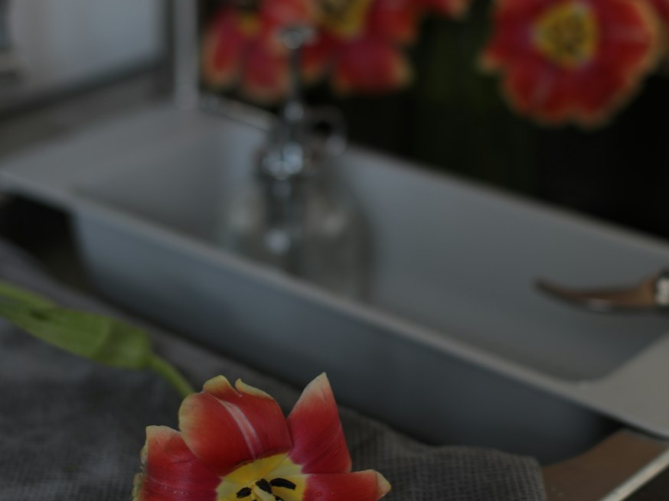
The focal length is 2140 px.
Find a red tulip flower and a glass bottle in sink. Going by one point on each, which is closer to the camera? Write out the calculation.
Red tulip flower: at (248, 479), depth ≈ 86.2 cm
Glass bottle in sink: at (302, 199), depth ≈ 120.4 cm
Depths: 86.2 < 120.4
Closer to the camera: red tulip flower
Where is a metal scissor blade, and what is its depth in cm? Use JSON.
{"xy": [606, 296], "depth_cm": 108.7}
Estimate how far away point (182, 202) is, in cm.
127.6
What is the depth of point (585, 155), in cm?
136.9
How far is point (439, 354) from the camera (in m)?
1.03
